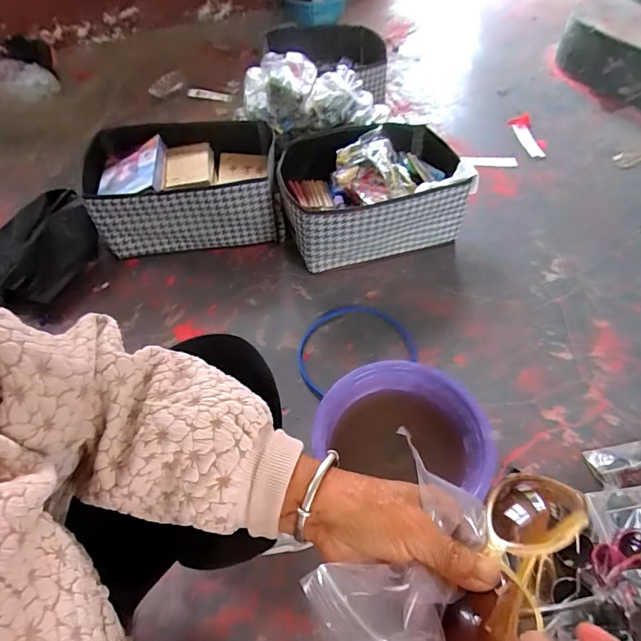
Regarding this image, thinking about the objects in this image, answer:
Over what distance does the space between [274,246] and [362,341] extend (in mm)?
361

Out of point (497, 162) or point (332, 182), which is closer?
point (332, 182)

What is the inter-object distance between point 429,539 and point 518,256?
1.074 m

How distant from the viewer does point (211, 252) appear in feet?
3.569

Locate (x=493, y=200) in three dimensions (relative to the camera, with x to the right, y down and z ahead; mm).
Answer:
(533, -366, 1309)

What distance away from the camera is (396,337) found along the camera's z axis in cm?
94.9

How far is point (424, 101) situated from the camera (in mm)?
1828

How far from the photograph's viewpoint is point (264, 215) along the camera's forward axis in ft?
3.401

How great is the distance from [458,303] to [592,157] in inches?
39.20

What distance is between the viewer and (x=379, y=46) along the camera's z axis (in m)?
1.941

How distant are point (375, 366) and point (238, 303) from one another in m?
0.411

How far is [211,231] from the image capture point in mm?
1047

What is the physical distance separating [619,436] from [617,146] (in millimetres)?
1339

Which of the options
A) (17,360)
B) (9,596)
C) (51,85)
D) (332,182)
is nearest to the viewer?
(9,596)

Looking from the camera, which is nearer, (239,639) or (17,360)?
(17,360)

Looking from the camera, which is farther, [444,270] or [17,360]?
[444,270]

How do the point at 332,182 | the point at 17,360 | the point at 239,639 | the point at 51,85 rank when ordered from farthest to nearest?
the point at 51,85, the point at 332,182, the point at 239,639, the point at 17,360

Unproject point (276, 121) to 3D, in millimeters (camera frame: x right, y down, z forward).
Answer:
(-129, -580, 1283)

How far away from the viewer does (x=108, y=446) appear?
26.2 centimetres

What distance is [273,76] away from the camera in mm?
1268

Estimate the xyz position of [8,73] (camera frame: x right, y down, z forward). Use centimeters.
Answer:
(-99.5, -78.2, 142.8)

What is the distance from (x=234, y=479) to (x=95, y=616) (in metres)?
0.095

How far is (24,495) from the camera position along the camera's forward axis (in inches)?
7.16
